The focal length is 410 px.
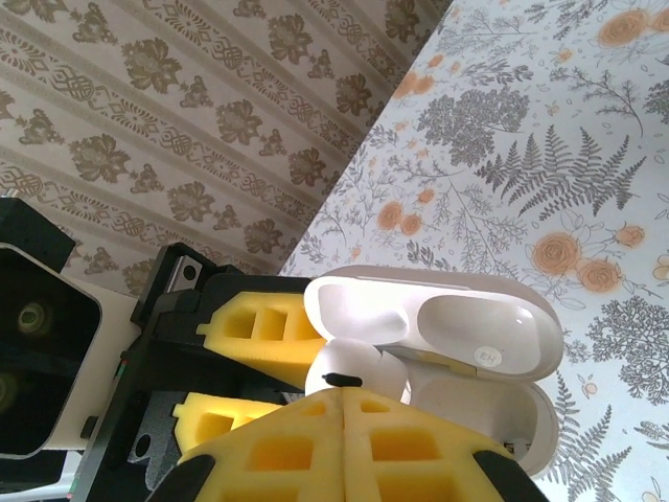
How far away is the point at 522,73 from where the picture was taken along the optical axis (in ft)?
1.525

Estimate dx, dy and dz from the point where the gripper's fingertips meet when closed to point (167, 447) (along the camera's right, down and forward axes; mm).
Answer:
(-48, 19, 19)

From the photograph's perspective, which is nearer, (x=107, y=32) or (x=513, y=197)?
(x=513, y=197)

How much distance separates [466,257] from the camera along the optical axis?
42.9 cm

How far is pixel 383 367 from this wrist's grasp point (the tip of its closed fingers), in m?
0.014

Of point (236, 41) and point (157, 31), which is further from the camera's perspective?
point (236, 41)

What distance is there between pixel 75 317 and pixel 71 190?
1.733ft

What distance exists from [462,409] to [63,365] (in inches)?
3.98

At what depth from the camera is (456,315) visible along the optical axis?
0.088 metres

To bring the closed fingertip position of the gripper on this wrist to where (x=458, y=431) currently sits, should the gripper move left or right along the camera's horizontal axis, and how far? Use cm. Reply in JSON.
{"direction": "right", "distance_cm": 1.9}

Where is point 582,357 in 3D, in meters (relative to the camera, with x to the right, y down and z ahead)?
(0.194, 0.084, 0.320)

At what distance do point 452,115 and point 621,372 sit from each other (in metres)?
0.349

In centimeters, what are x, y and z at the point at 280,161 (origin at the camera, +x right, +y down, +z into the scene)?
(-9.3, -14.5, 66.7)

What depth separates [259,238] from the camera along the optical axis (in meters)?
0.710

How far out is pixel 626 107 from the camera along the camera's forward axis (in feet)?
1.204

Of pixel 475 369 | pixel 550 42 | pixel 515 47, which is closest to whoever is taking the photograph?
pixel 475 369

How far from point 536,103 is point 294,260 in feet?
1.299

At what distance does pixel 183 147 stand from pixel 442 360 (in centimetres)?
57.9

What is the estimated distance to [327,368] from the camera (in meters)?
0.099

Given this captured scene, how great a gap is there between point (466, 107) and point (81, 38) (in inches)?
18.58

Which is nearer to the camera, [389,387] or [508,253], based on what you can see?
[389,387]

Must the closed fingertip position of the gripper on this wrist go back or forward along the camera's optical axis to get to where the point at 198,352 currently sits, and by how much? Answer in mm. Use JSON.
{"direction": "forward", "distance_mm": 42}

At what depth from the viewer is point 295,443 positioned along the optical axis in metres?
0.072

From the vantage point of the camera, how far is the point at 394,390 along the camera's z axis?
97 millimetres

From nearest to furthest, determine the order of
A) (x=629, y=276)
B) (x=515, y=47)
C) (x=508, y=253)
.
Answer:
(x=629, y=276) → (x=508, y=253) → (x=515, y=47)

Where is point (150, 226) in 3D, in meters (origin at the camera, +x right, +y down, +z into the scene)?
(-0.282, -0.037, 0.612)

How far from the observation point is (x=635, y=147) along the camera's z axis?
350 millimetres
